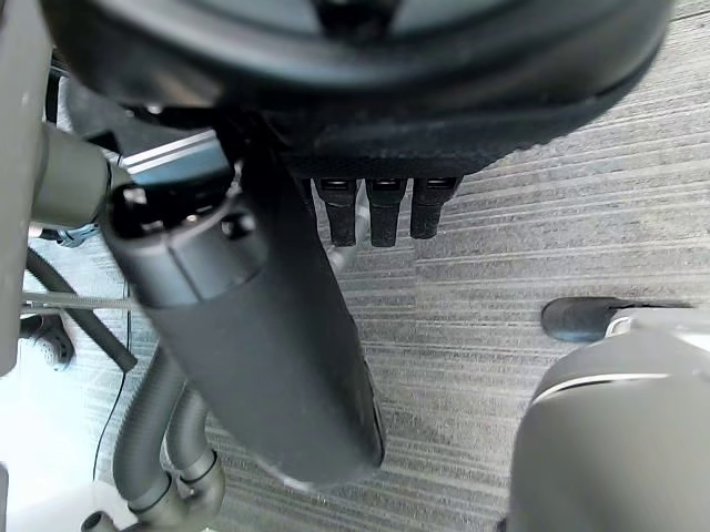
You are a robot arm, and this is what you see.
Quick sanity check: the floor at (533, 222) more than 40 in out from the camera? Answer yes or no.
Answer:
no
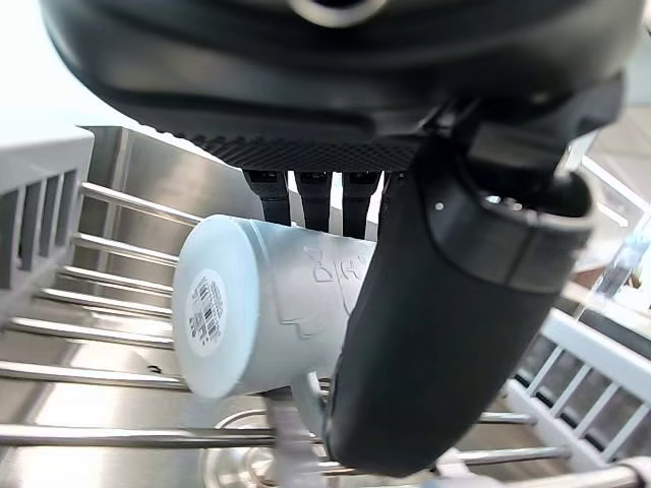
Quick sanity check: the pale grey-white cup at (244, 305) more than 8 in out from the camera? Answer yes or no.
Answer:
no
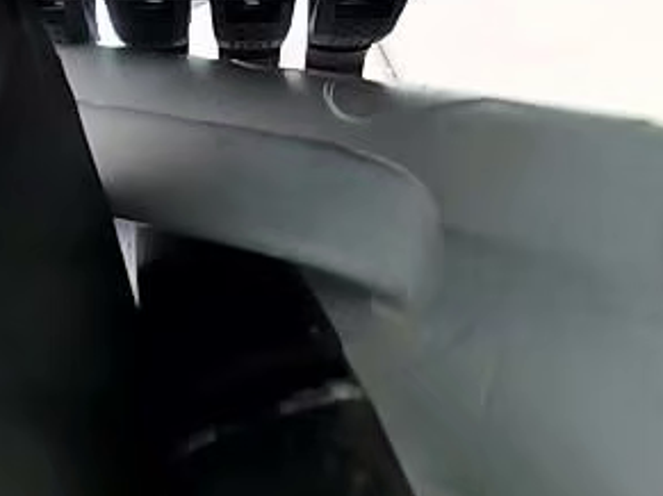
Quick sanity check: the cup at (486, 326) more than 2.1 in out from the camera? Answer yes or no.
Answer:
yes
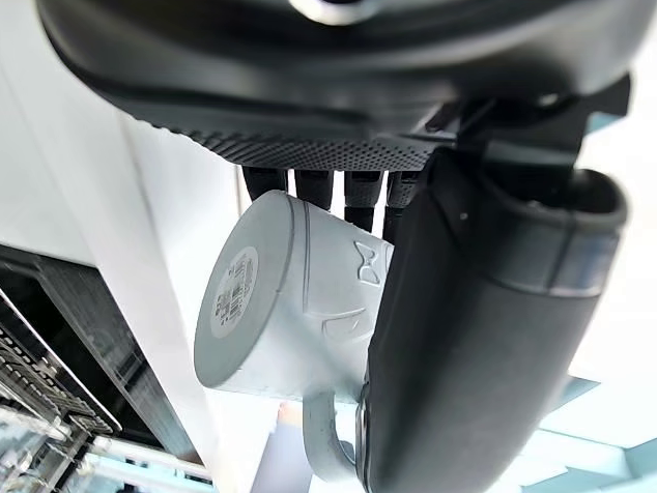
Quick sanity check: the cup at (291, 298) more than 2 in out from the camera? Answer yes or no.
Answer:
yes
